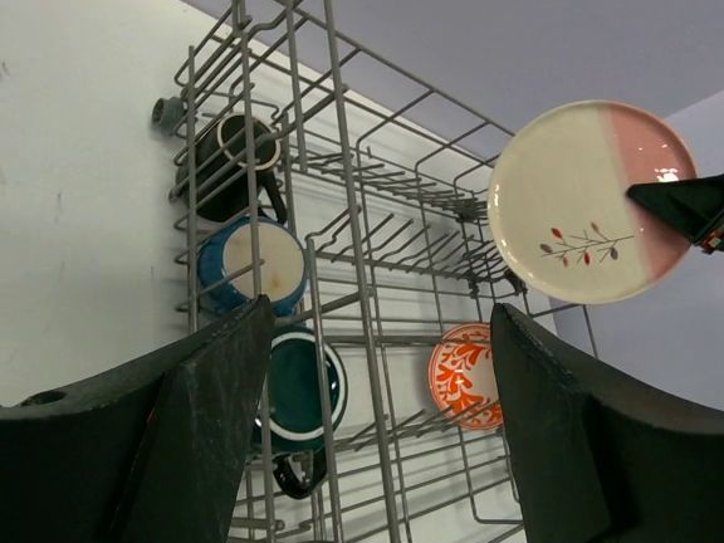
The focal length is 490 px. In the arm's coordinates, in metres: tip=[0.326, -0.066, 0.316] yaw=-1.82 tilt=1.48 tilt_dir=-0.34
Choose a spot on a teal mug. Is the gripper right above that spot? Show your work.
Teal mug: pixel (297, 424)
Going straight down, the gripper lands at: (73, 442)
Error right in the image ≈ 0.089 m
Error up in the image ≈ 0.008 m
Image right, in the arm's axes = (cos(yaw), sin(yaw)) = (cos(-1.82), sin(-1.82)) = (-0.247, -0.969)
Image up, in the arm's axes = (-sin(yaw), cos(yaw)) = (0.969, -0.247)
Move = error right · image right + error up · image up = 0.089 · (-0.247, -0.969) + 0.008 · (0.969, -0.247) = (-0.014, -0.088) m
Target = tip + move = (0.326, -0.066) + (-0.014, -0.088) = (0.312, -0.154) m
Distance to move = √((-0.014)² + (-0.088)²) = 0.089 m
Lined up (within 0.02 m)? 0.089 ≥ 0.02, so no
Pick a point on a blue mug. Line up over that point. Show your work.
Blue mug: pixel (224, 254)
Going straight down, the gripper lands at: (73, 442)
Error right in the image ≈ 0.028 m
Error up in the image ≈ 0.117 m
Image right, in the arm's axes = (cos(yaw), sin(yaw)) = (cos(-1.82), sin(-1.82)) = (-0.247, -0.969)
Image up, in the arm's axes = (-sin(yaw), cos(yaw)) = (0.969, -0.247)
Move = error right · image right + error up · image up = 0.028 · (-0.247, -0.969) + 0.117 · (0.969, -0.247) = (0.106, -0.056) m
Target = tip + move = (0.326, -0.066) + (0.106, -0.056) = (0.432, -0.122) m
Distance to move = √(0.106² + (-0.056)²) = 0.120 m
Lined up before the move (within 0.02 m)? 0.120 ≥ 0.02, so no
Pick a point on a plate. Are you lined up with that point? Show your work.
Plate: pixel (571, 235)
Going straight down, the gripper lands at: (73, 442)
Error right in the image ≈ 0.339 m
Error up in the image ≈ 0.230 m
Image right, in the arm's axes = (cos(yaw), sin(yaw)) = (cos(-1.82), sin(-1.82)) = (-0.247, -0.969)
Image up, in the arm's axes = (-sin(yaw), cos(yaw)) = (0.969, -0.247)
Move = error right · image right + error up · image up = 0.339 · (-0.247, -0.969) + 0.230 · (0.969, -0.247) = (0.139, -0.385) m
Target = tip + move = (0.326, -0.066) + (0.139, -0.385) = (0.465, -0.451) m
Distance to move = √(0.139² + (-0.385)²) = 0.409 m
Lined up (within 0.02 m)? 0.409 ≥ 0.02, so no
